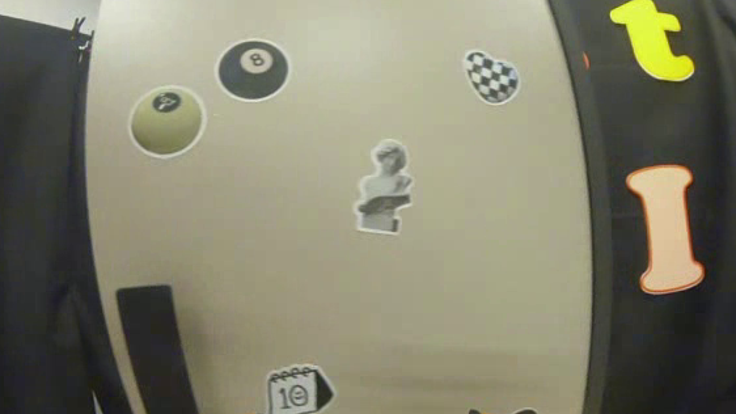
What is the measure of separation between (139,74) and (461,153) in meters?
0.214

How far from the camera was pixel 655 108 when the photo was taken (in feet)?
2.487

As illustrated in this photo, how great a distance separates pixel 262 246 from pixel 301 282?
0.109ft

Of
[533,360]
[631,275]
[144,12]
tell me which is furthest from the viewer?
[631,275]

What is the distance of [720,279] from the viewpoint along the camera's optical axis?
0.670m

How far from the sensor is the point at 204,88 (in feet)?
0.759

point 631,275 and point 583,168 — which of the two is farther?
point 631,275

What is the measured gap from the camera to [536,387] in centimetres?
27.5

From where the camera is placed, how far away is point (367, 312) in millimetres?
249

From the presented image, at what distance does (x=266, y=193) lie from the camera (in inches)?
9.36

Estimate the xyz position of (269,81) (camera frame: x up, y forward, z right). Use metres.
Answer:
(0.087, 0.240, -0.059)

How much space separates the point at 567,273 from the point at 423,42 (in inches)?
8.33

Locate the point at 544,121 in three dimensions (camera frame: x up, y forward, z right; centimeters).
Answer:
(7.3, 28.2, 12.8)

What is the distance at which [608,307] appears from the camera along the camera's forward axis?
11.39 inches

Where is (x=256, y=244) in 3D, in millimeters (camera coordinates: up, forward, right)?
(-24, 236, -65)

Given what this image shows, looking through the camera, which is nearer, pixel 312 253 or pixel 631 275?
pixel 312 253

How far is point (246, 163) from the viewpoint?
23.6 centimetres

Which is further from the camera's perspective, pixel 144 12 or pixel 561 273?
pixel 561 273

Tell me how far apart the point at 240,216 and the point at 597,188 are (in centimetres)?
25.5

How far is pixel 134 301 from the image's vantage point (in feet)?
0.679

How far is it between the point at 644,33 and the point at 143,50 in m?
1.060

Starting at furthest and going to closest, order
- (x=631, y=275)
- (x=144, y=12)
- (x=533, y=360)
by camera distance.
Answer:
(x=631, y=275)
(x=533, y=360)
(x=144, y=12)

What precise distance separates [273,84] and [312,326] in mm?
168
